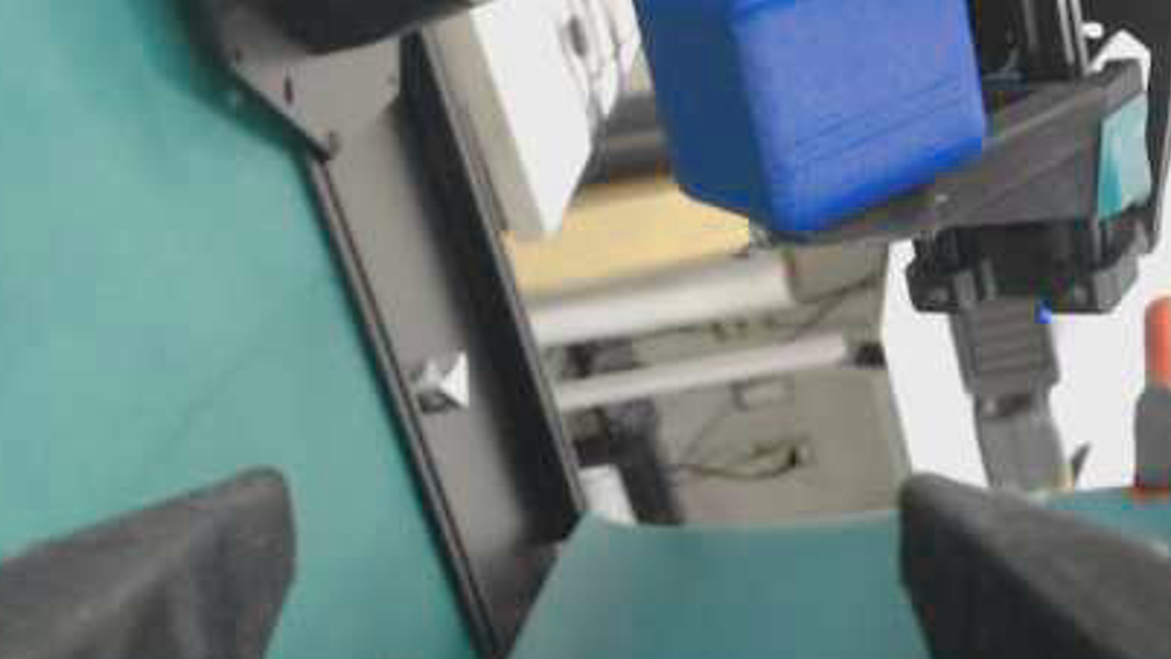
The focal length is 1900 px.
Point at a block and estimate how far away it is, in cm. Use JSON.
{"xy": [817, 65], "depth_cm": 28.5}
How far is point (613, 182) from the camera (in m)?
2.025
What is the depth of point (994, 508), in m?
0.141
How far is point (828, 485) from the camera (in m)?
2.465
